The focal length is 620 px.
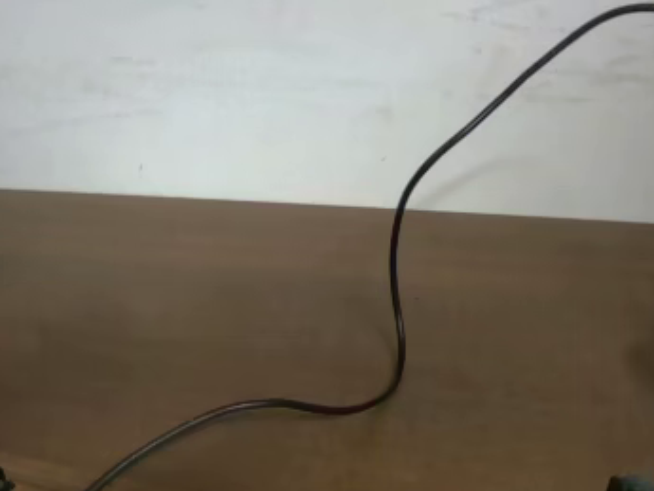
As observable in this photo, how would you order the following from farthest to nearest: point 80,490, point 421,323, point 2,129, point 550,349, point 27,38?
point 2,129, point 27,38, point 421,323, point 550,349, point 80,490

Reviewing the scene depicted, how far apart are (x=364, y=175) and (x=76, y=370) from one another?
34.0 centimetres

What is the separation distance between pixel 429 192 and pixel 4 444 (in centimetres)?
43.4

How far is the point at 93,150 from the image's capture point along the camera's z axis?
67.5 cm

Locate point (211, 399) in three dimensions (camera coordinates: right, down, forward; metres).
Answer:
(-0.071, 0.095, 0.374)

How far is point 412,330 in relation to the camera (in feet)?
1.430

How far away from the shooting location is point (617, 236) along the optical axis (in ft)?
1.855

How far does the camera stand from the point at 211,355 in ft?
1.361

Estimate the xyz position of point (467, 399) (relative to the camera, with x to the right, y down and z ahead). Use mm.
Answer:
(84, 93, 369)

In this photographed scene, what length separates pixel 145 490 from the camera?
30.9cm

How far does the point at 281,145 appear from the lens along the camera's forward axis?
0.630 metres

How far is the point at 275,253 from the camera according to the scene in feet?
1.807

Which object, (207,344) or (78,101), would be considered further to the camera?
(78,101)

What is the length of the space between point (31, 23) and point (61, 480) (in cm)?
49.5

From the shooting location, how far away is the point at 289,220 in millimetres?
615

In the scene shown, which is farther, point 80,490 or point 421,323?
point 421,323

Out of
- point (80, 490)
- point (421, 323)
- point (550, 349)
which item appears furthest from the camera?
point (421, 323)

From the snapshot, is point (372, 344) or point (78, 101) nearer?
point (372, 344)

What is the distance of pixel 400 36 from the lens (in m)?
0.563

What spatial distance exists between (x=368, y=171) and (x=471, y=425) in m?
0.330

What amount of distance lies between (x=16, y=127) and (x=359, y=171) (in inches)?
15.25

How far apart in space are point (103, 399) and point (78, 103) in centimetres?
39.2

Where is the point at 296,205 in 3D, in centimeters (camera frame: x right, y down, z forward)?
(-3.2, -4.1, 65.0)
